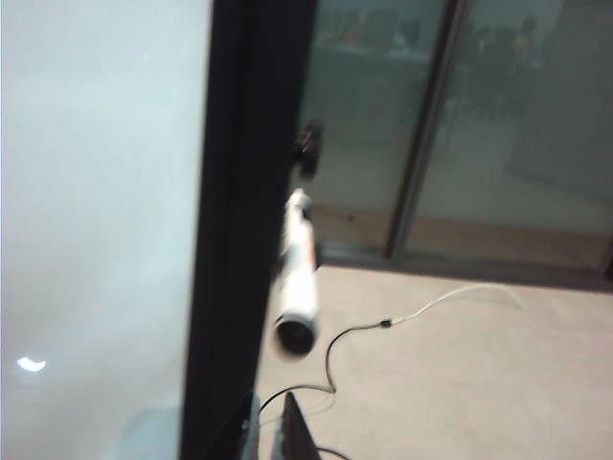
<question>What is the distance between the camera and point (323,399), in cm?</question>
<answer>125.1</answer>
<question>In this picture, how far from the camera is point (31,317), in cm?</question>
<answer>20.3</answer>
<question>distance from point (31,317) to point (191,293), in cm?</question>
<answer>7.5</answer>
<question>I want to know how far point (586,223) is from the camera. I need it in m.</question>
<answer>1.865</answer>
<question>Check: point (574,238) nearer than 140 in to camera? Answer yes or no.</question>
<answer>Yes</answer>
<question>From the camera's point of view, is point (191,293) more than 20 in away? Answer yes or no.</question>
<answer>No</answer>
